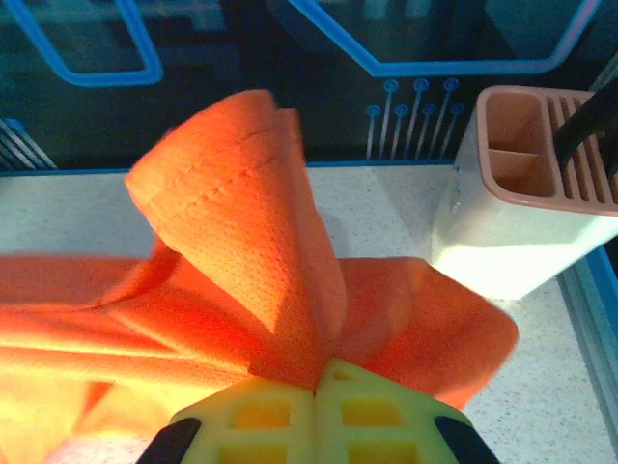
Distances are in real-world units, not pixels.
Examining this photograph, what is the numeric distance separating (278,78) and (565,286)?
17.05 inches

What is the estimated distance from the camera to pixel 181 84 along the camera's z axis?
470 millimetres

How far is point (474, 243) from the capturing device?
0.36 m

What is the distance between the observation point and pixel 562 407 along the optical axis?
0.39 m

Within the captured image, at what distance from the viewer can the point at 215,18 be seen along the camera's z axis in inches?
15.67

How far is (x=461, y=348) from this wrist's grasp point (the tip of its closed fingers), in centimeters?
6.8

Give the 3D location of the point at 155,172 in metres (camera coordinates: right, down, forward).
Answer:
(-0.034, -0.014, 0.083)

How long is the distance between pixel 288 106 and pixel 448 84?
0.666 feet

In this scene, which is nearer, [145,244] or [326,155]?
[145,244]

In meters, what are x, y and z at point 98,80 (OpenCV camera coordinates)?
(-0.263, -0.193, 0.466)

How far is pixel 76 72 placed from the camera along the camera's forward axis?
1.494ft

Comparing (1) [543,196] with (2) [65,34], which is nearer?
(1) [543,196]

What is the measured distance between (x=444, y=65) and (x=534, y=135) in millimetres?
163

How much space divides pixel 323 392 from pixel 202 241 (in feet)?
0.14

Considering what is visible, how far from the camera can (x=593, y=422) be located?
38.5cm

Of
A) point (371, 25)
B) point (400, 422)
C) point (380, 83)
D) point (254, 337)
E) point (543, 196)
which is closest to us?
point (400, 422)

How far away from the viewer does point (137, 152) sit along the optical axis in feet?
1.88

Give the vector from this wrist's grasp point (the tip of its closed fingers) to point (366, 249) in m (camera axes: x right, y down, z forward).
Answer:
(0.072, -0.016, 0.402)

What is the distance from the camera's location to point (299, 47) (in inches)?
16.76

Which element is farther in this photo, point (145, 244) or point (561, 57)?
point (145, 244)

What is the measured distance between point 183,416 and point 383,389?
37 mm

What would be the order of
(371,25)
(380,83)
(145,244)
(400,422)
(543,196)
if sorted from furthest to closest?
(145,244)
(380,83)
(371,25)
(543,196)
(400,422)

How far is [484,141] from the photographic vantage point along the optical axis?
0.32 metres

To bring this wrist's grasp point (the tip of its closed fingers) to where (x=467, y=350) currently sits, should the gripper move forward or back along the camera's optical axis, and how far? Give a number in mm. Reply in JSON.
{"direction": "forward", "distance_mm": 42}

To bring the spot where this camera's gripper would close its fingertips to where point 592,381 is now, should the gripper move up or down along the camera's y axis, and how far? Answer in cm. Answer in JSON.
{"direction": "down", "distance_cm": 12.2}

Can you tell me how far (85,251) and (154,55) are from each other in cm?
27.7

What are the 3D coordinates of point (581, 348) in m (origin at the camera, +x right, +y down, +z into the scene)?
(0.306, 0.127, 0.421)
